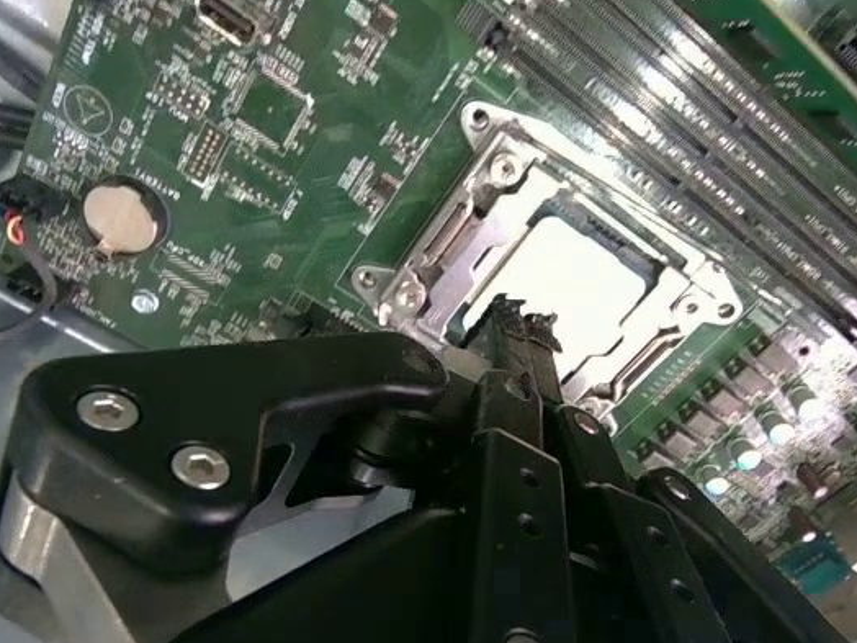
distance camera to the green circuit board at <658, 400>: 8.5 in
